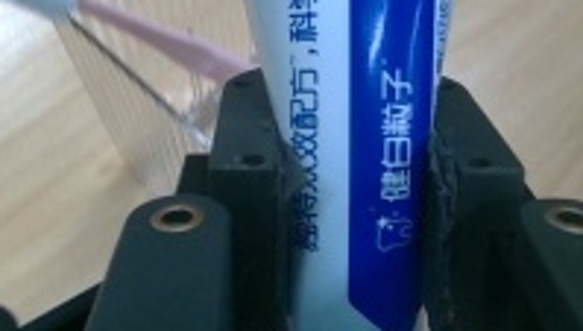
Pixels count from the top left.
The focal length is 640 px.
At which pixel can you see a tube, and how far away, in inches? (367,74), 3.3 in
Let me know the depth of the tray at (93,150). Not in frame
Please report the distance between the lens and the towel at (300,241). Towel not visible
